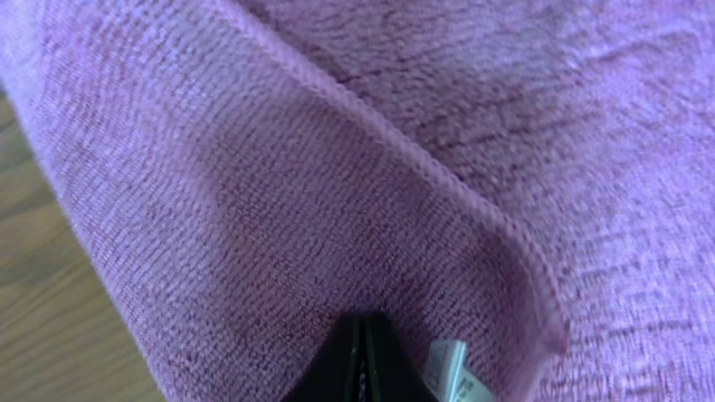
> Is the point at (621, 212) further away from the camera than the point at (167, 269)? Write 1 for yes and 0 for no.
0
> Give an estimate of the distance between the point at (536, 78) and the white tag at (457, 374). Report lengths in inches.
3.0 inches
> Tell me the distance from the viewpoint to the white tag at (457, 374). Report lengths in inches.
3.6 inches
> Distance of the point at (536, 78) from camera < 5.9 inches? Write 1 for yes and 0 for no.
1
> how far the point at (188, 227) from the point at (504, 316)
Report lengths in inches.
3.5 inches
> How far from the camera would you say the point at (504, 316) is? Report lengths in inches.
3.6 inches
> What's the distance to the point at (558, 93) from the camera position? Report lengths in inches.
3.4 inches
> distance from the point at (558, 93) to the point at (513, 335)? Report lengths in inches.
2.4 inches
